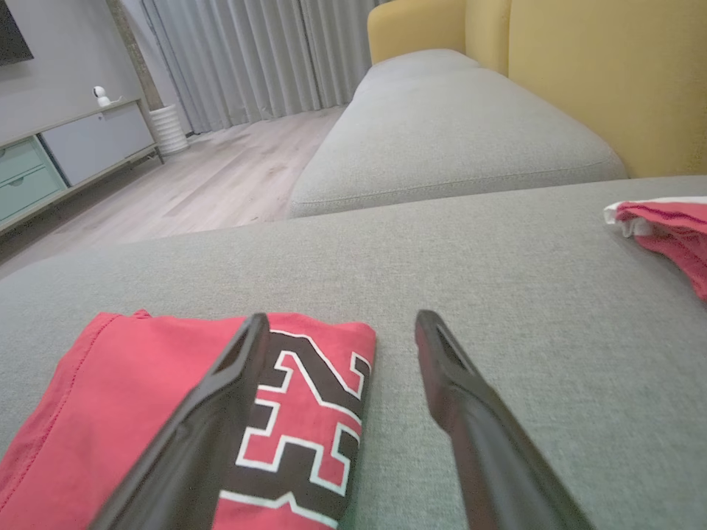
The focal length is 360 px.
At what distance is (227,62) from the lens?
3.52m

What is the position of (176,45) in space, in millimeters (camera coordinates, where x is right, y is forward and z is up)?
(-1683, 3486, 2089)

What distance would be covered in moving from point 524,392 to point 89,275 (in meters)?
0.48

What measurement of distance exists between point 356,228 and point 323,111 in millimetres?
3312

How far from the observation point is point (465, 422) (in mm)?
71

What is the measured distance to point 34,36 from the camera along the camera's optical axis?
220.6 cm

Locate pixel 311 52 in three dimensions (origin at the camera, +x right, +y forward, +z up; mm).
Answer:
(-384, 3377, 1906)

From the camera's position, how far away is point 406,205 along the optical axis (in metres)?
0.44

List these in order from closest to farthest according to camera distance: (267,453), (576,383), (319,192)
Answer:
(267,453) < (576,383) < (319,192)

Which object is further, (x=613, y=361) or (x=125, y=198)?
(x=125, y=198)

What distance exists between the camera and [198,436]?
65 mm

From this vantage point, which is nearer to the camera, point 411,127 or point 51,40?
point 411,127

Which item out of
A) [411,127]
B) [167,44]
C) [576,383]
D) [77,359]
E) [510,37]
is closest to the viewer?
[576,383]

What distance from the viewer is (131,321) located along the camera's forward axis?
246mm

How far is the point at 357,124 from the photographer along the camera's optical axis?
898 mm

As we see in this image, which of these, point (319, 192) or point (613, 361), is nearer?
point (613, 361)

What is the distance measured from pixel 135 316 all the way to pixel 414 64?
6.233 ft

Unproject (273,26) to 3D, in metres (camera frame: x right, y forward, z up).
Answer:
(-0.708, 3.306, 2.102)

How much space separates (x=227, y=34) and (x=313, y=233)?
3803 millimetres

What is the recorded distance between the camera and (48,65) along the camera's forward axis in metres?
2.27

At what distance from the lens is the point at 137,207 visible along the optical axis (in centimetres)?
200.9

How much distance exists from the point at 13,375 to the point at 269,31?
3.77 meters

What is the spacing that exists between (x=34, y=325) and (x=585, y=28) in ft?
3.27
